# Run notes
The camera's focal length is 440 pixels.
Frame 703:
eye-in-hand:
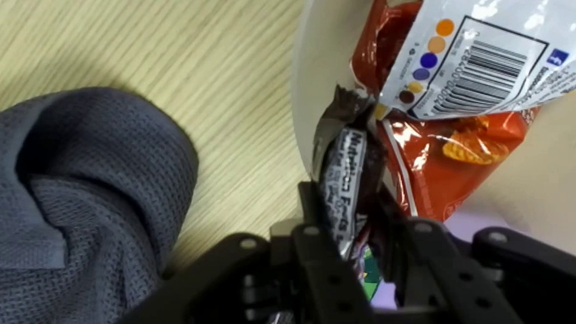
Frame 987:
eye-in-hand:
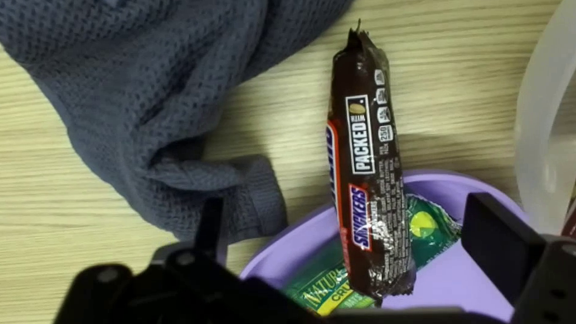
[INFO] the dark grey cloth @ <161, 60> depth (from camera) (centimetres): 19.2
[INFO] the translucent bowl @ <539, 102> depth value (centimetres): 18.5
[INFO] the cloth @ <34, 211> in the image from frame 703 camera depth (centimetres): 24.4
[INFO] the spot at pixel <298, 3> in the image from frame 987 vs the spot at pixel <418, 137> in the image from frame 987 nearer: spot at pixel <298, 3> in the image from frame 987
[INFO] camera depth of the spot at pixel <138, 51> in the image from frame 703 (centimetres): 25.8
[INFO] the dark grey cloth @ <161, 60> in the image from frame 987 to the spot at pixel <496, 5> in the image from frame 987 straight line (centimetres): 16.6
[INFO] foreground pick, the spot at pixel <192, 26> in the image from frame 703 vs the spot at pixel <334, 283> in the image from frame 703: spot at pixel <334, 283> in the image from frame 703
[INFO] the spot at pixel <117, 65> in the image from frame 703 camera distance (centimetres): 26.1
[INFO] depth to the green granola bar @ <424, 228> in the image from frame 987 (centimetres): 25.5
